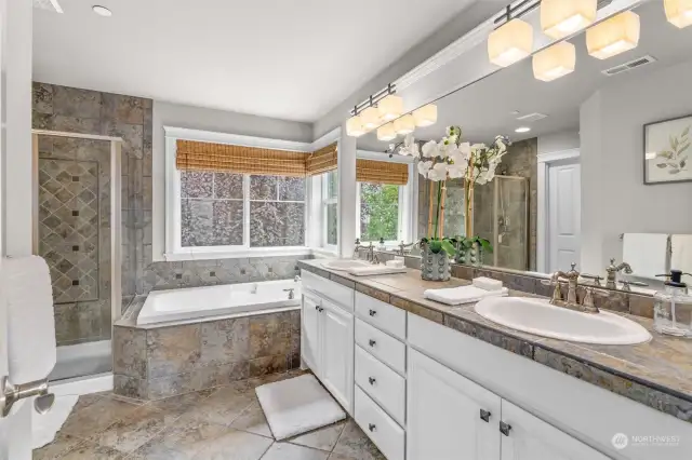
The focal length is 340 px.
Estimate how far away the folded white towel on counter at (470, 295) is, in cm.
142.3
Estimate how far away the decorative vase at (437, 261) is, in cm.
188.4
